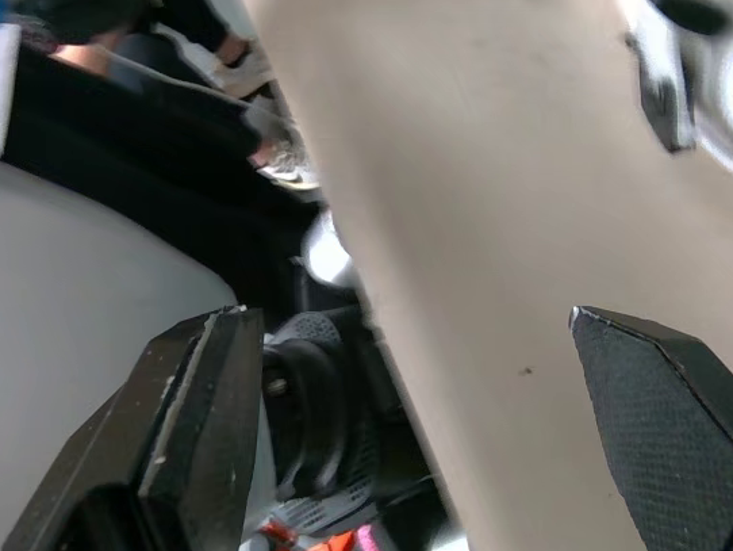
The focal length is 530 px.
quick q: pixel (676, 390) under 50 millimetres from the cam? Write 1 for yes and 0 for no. 0
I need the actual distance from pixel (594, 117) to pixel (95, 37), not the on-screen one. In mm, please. 248 millimetres
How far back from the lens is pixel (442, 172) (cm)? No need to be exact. 19 centimetres
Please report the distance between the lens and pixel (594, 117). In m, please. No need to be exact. 0.15 metres
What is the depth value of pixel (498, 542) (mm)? 145 millimetres
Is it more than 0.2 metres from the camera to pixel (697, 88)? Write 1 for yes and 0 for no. 0
